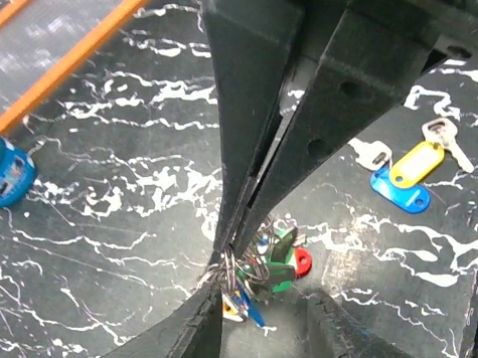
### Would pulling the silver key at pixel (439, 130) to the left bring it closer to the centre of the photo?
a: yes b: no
a: yes

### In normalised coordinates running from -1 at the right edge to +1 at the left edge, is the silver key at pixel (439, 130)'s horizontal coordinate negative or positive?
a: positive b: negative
b: negative

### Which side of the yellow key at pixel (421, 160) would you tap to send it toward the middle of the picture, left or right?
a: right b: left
a: right

